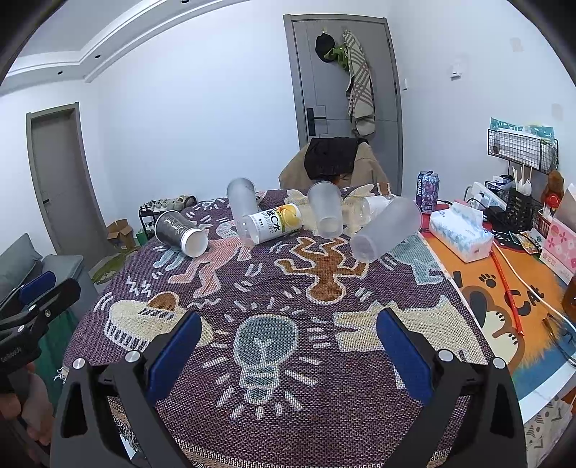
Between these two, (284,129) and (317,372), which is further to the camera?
(284,129)

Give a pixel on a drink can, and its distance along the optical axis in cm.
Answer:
(427, 190), 49.0 cm

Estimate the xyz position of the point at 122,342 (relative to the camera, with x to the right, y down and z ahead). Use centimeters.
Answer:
(-25.6, 14.8, 24.6)

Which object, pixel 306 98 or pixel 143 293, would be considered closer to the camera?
pixel 143 293

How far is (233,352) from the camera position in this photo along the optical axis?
0.242 m

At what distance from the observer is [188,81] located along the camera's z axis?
1414mm

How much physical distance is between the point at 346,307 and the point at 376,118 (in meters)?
1.792

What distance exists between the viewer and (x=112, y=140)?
1660 millimetres

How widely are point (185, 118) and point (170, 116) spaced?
18.1cm

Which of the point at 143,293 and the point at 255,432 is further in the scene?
the point at 143,293

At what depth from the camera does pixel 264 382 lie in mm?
204

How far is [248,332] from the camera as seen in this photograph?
0.876 ft

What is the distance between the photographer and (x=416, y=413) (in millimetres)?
141

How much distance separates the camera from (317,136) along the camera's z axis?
1648 mm

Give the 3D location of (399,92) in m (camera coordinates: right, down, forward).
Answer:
(0.934, -1.291, 1.343)

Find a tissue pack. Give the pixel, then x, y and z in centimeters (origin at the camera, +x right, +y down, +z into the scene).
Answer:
(460,233), at (33.4, -2.5, 33.2)

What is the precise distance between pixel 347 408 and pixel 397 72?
83.65 inches

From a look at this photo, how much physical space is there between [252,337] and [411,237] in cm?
36.8

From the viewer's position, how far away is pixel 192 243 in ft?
1.406

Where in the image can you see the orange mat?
(478, 288)

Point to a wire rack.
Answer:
[522,148]
